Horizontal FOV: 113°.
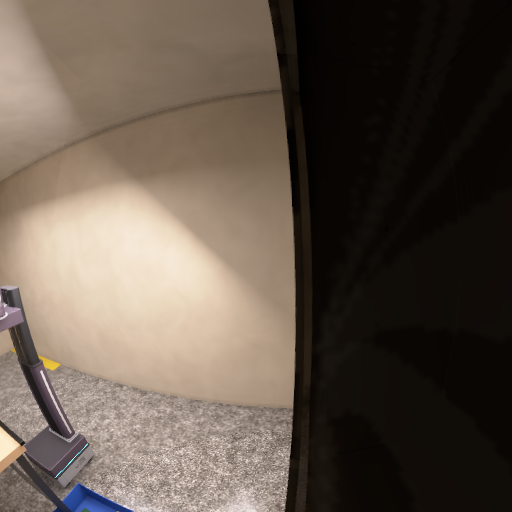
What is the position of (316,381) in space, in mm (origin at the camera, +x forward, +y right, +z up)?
(1059, 275, -571)

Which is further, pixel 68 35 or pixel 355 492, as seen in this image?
pixel 68 35

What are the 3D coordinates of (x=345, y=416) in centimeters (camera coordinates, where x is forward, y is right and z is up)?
(28.8, 12.1, -21.6)

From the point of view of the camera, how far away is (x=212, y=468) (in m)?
1.366

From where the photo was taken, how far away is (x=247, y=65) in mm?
1260

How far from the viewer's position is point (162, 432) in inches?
67.05

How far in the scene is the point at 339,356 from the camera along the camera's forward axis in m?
0.390

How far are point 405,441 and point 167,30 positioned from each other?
145.8cm

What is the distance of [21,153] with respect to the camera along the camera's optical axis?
1.759 meters

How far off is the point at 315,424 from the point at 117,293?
1.980 m

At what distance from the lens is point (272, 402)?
6.658ft

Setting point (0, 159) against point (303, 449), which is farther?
point (0, 159)

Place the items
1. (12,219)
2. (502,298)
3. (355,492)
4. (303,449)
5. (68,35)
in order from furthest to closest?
(12,219), (303,449), (68,35), (355,492), (502,298)

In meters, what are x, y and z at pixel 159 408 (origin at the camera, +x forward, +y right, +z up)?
(2.013, -0.903, -1.427)

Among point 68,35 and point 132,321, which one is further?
point 132,321

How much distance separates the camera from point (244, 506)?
1.046 meters

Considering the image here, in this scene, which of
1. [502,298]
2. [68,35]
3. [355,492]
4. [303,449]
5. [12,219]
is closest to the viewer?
[502,298]

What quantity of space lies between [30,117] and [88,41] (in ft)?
3.305

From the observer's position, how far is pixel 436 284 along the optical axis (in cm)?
9.2

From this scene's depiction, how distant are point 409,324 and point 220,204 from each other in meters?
1.786

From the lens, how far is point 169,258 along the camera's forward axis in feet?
6.456

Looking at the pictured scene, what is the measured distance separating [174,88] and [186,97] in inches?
6.94

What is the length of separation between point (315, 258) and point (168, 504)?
1.773m
